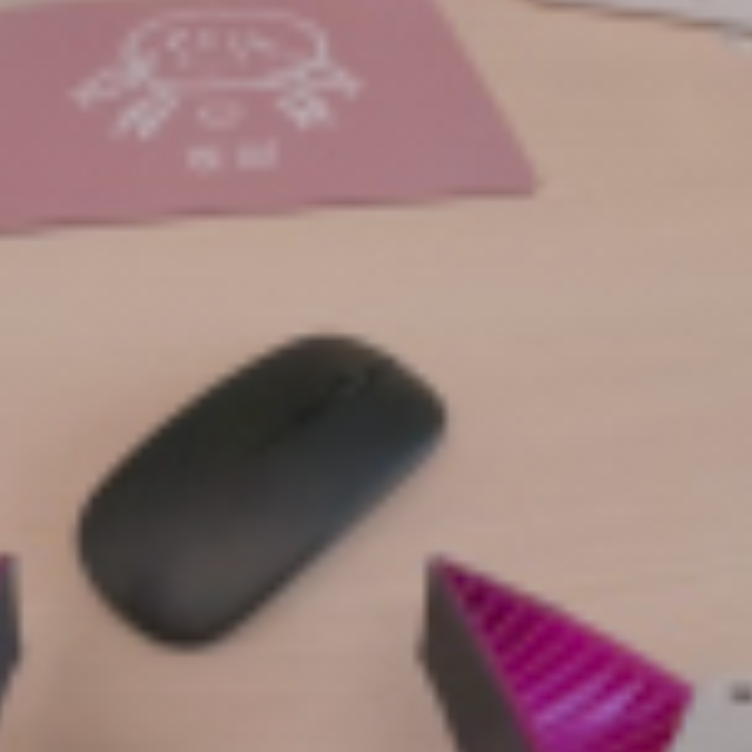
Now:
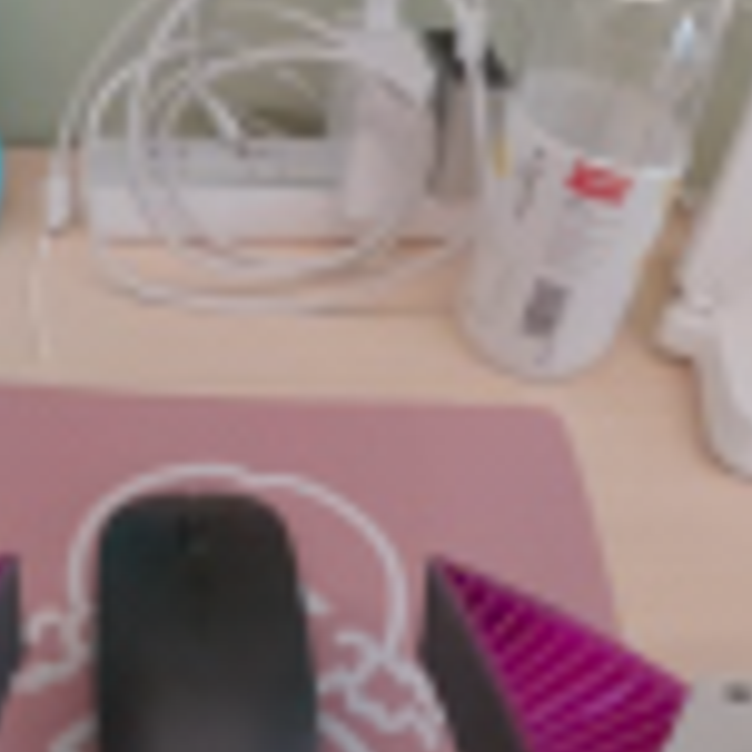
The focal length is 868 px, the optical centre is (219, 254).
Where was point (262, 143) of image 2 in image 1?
out of view
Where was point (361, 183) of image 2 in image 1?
out of view
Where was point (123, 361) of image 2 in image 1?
out of view
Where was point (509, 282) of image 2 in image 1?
out of view
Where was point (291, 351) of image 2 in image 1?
out of view
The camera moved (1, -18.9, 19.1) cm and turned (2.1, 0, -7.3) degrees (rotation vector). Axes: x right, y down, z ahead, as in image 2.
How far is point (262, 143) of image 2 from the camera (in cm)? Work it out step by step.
In image 1: out of view, so can't triangulate
Estimated depth: about 38.8 cm
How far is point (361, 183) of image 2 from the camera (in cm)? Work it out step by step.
In image 1: out of view, so can't triangulate
Estimated depth: about 33.4 cm
